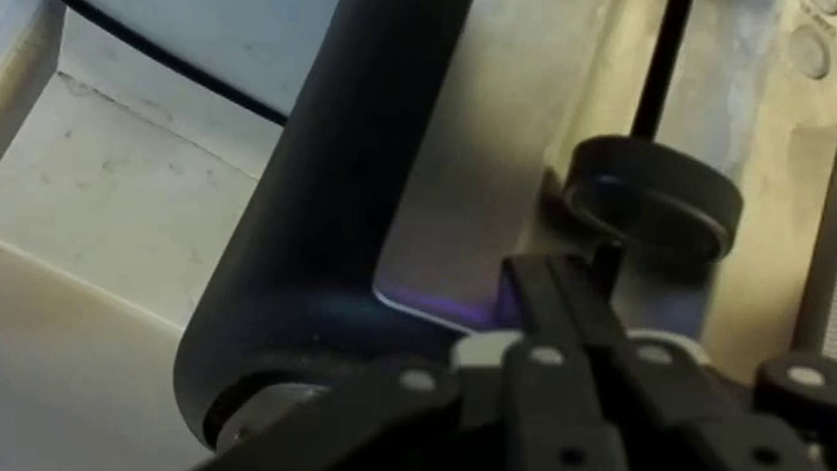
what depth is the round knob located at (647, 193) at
16.9 cm

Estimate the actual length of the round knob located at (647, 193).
3.3 cm

